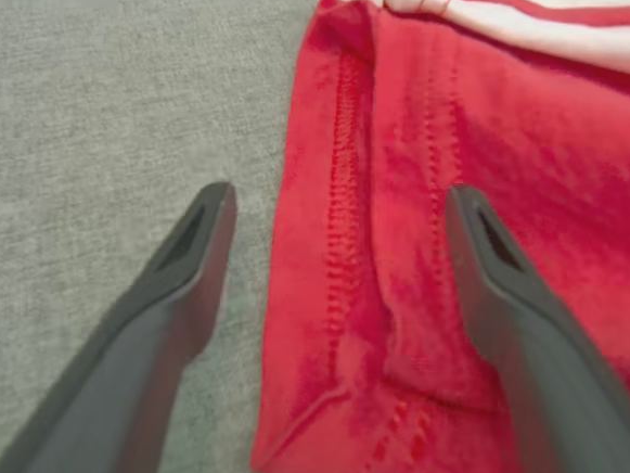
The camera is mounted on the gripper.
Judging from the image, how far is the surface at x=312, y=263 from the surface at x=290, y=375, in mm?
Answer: 23 mm.
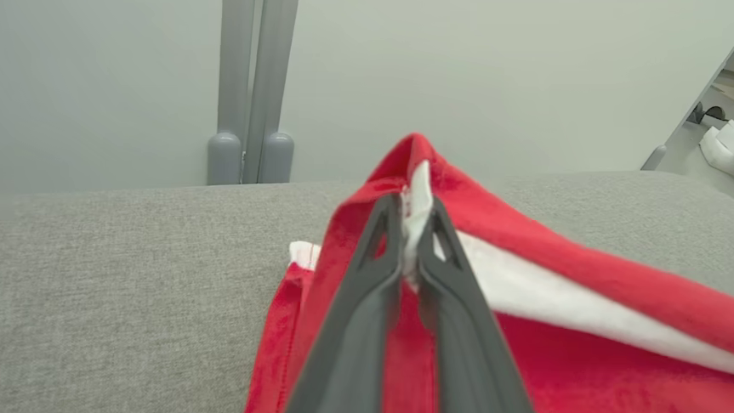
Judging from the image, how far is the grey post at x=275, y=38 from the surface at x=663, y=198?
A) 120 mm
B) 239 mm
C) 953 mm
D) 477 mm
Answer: D) 477 mm
